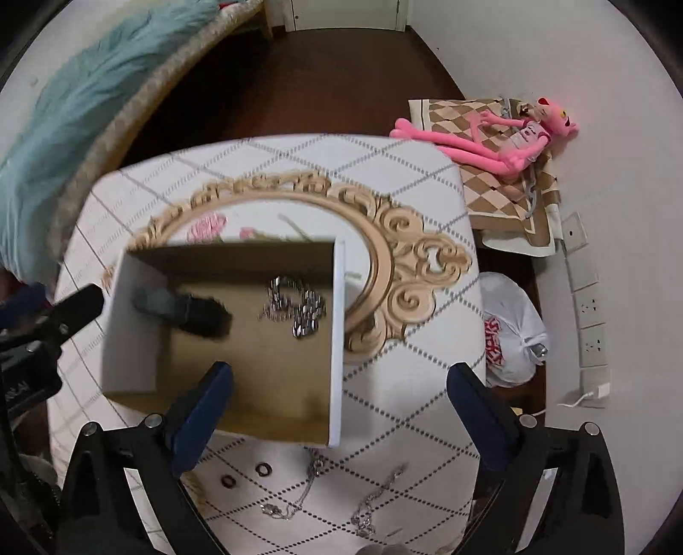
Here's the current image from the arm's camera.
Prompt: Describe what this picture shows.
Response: A gripper is held over a table with a patterned white cover, where an open box holds a silver chain and a dark object, with more chains and two small dark rings lying outside it, and a pink toy and a white plastic bag off to the right.

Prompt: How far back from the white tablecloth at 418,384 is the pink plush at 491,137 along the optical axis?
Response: 14.3 inches

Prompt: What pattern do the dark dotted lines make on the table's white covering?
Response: They cross diagonally to make a diamond lattice.

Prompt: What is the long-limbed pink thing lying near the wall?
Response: It is a Pink Panther soft toy.

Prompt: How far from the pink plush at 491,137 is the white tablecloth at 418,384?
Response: 28.5 inches

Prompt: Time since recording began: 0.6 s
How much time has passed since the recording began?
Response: 0.6 s

